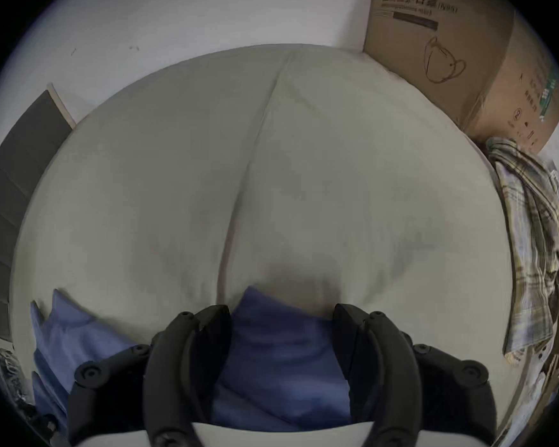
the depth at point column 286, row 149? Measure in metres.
About 0.151 m from the camera.
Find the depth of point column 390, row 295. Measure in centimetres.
Estimated at 9.5 cm.
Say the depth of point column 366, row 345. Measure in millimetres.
The camera is 62 mm from point column 366, row 345.
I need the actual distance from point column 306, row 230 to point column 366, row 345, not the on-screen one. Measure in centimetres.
Just about 7.6 cm.
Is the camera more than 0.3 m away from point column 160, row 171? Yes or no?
no
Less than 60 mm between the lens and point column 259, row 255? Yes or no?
no
